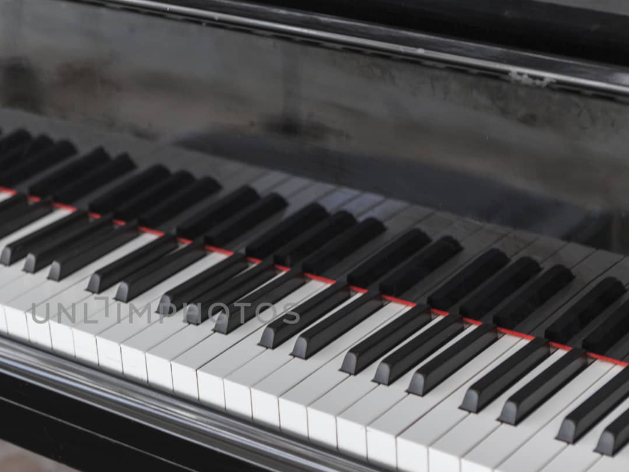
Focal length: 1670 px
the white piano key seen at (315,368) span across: 0.024 meters
